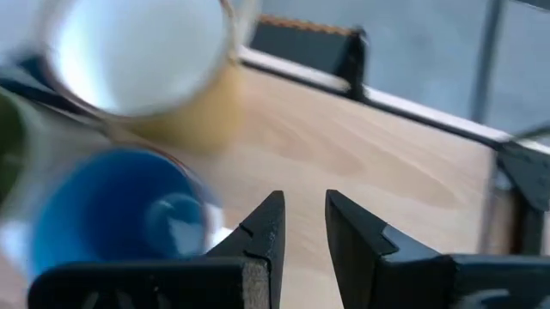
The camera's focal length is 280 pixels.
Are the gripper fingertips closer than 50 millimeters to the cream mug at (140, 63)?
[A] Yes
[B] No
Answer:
B
